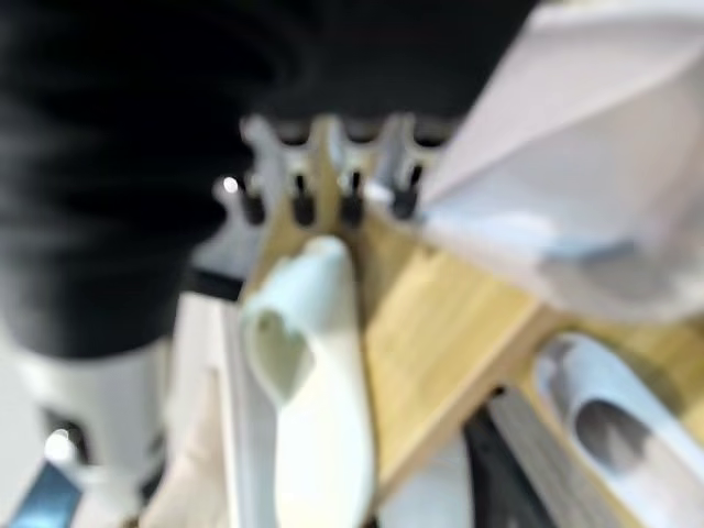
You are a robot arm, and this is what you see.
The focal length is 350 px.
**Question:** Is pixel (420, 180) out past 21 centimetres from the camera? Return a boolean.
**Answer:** false

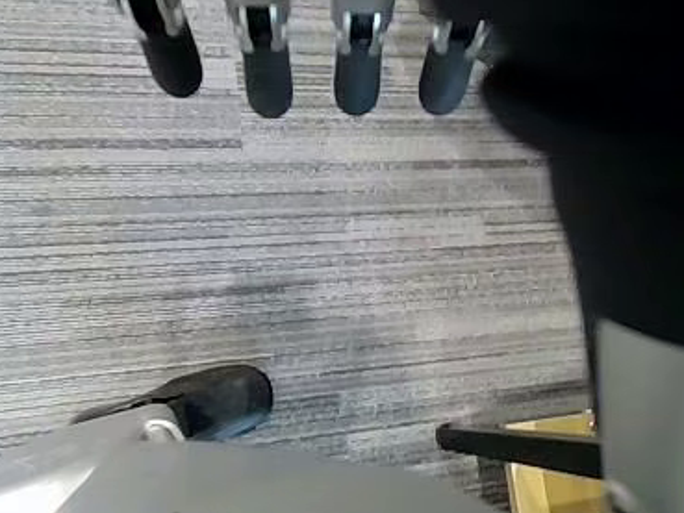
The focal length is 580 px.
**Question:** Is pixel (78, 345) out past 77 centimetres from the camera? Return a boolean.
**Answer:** false

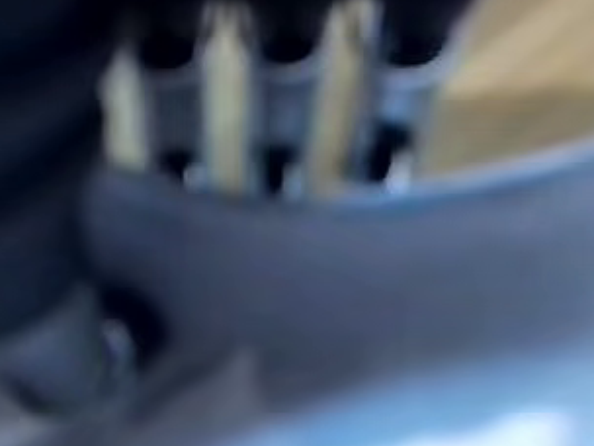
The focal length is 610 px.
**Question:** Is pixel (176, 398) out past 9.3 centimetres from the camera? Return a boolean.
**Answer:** true

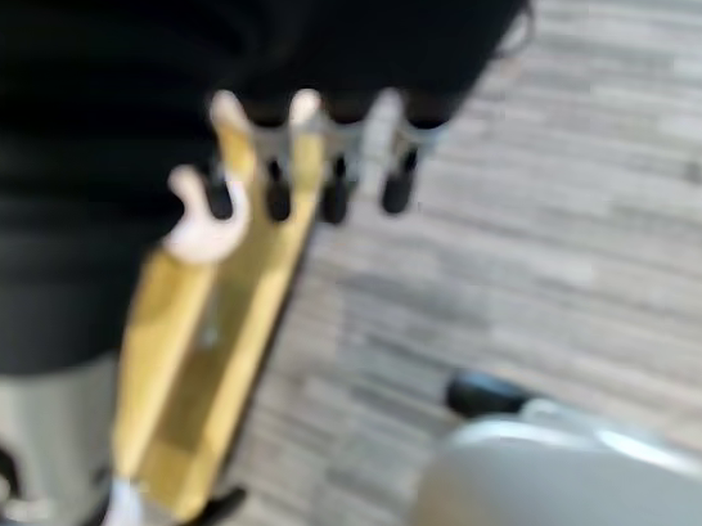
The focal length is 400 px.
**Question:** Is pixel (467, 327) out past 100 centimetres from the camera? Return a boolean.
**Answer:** false

